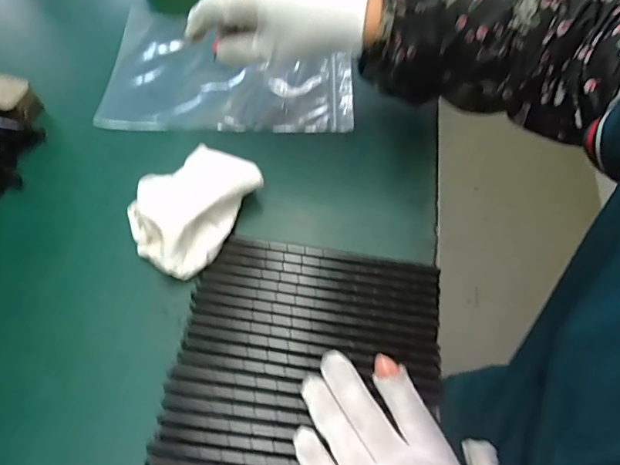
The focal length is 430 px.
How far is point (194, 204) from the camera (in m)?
0.319
